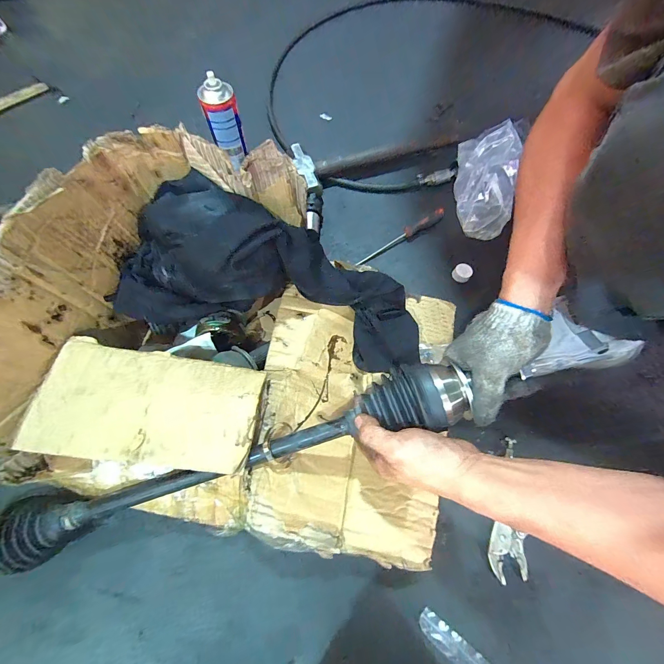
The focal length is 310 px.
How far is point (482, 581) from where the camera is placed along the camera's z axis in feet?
1.40

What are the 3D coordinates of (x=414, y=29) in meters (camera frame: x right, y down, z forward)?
(0.291, -1.063, 1.104)

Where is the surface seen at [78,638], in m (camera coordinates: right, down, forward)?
(-0.310, 0.376, 0.386)

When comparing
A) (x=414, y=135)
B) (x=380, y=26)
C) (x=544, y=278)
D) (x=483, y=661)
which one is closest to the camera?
(x=544, y=278)

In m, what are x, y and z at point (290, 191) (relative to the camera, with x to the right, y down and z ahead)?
(-0.060, -0.201, 0.451)

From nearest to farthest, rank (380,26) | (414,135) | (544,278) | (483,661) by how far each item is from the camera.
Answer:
(544,278), (483,661), (380,26), (414,135)

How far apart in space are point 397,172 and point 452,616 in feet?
2.55

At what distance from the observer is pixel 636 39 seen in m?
0.22

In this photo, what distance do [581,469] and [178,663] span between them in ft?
1.62

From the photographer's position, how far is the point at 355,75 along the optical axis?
1163 millimetres

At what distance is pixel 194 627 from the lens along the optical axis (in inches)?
15.20

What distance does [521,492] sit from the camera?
261mm

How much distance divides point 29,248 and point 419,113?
1.48m

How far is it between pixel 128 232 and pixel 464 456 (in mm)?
531

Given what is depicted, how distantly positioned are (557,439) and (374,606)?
0.43 meters

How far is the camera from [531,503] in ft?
0.83

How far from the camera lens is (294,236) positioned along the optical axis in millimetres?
423

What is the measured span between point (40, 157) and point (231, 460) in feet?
3.75

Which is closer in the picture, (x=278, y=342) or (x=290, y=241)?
(x=290, y=241)

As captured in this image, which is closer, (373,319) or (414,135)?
(373,319)

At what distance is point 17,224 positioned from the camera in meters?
0.34

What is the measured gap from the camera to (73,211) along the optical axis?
0.39 meters

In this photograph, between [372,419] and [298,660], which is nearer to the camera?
[372,419]
